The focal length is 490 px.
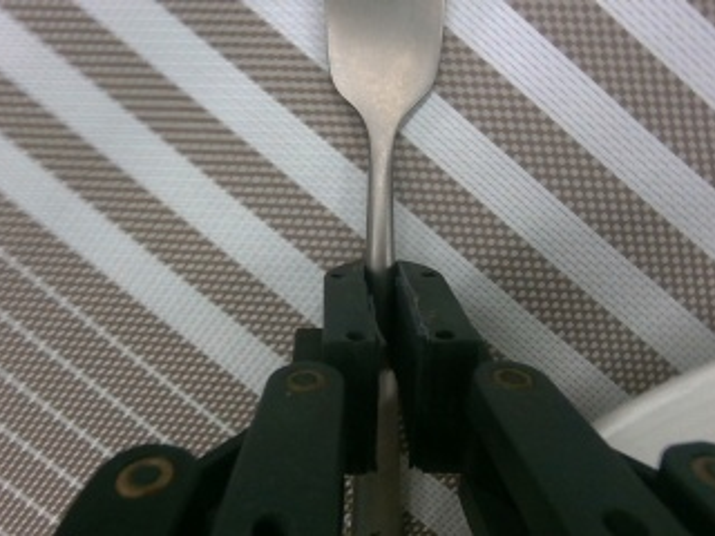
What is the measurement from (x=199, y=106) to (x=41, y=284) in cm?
5.8

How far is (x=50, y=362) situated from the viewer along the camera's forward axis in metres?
0.12

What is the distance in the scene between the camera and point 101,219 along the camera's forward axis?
11.0cm

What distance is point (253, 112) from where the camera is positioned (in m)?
0.11

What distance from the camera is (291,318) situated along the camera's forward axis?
113mm

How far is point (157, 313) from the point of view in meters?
0.11

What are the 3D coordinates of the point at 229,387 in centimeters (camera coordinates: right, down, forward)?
(-3.1, 2.9, 11.6)

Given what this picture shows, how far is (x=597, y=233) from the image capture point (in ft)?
0.36

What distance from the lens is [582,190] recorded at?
108 mm

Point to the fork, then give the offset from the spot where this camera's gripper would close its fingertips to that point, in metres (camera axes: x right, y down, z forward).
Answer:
[380,146], offset (0.000, -0.033, -0.010)

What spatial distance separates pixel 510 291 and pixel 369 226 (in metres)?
0.04

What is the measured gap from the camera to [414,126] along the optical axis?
0.342ft

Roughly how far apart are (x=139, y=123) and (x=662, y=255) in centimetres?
12.0

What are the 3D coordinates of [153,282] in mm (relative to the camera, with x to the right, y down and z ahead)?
(-48, 3, 113)

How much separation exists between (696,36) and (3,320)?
169 millimetres

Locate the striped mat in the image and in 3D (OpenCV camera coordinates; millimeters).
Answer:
(92,202), at (-61, -15, 110)
